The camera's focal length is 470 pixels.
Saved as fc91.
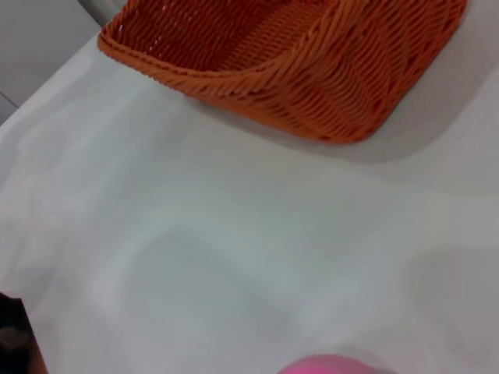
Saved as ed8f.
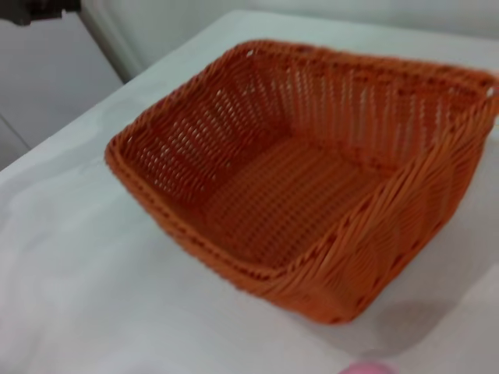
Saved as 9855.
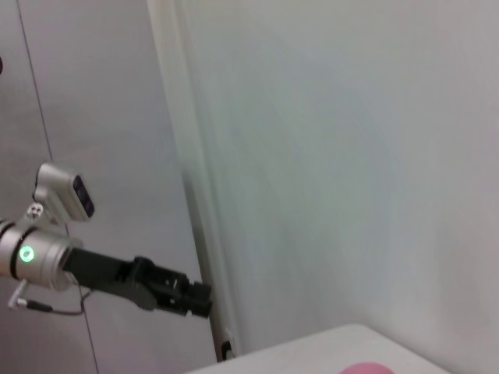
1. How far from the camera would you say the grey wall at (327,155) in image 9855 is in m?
0.784 m.
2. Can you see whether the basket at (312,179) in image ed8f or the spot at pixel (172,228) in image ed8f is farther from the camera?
The basket at (312,179) in image ed8f.
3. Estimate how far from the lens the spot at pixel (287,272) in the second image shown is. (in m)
0.239 m.
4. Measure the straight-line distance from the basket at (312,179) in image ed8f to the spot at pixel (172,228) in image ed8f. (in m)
0.153 m.
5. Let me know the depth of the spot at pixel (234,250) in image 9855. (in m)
1.358 m.
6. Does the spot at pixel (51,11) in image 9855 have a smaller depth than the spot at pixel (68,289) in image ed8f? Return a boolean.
False
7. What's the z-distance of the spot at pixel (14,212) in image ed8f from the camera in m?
0.637 m.
